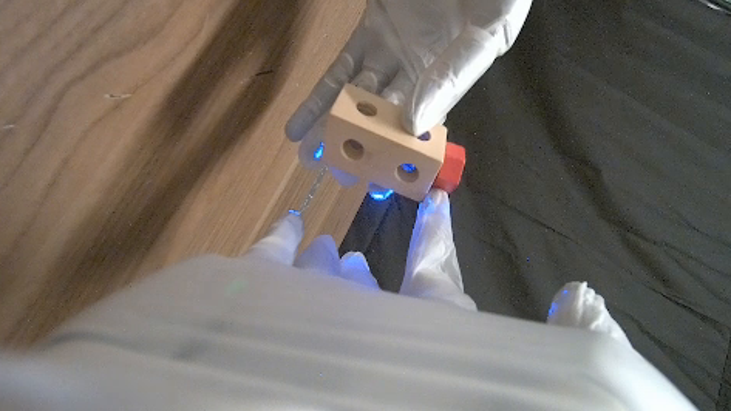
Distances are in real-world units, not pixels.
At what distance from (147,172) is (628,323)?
810 millimetres

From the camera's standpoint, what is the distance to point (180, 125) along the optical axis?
23.5 cm

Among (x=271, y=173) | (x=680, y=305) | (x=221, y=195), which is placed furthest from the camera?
(x=680, y=305)

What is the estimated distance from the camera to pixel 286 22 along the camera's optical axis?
288mm

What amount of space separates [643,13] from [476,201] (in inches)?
25.87

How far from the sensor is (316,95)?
0.258 meters

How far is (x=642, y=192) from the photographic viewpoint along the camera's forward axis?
0.704 meters

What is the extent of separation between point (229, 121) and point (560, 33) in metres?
0.874

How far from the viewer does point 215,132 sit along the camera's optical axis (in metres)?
0.265

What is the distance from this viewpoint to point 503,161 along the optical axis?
2.441 feet

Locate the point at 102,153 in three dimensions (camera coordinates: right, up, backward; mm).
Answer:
(-134, 24, -197)

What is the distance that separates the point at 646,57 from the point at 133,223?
106.8cm

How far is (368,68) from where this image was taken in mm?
244

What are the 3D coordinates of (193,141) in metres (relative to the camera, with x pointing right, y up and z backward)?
(-0.114, 0.039, -0.250)

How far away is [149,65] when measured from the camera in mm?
201

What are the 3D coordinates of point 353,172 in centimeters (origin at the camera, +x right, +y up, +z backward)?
(-0.5, 1.6, -18.9)

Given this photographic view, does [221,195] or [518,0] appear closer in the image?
[518,0]

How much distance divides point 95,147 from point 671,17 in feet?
3.898

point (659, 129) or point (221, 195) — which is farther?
point (659, 129)

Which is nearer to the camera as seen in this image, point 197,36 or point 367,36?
point 197,36

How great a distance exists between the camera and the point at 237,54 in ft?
0.839

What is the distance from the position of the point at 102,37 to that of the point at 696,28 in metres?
1.203

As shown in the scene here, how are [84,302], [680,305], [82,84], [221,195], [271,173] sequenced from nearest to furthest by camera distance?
1. [82,84]
2. [84,302]
3. [221,195]
4. [271,173]
5. [680,305]
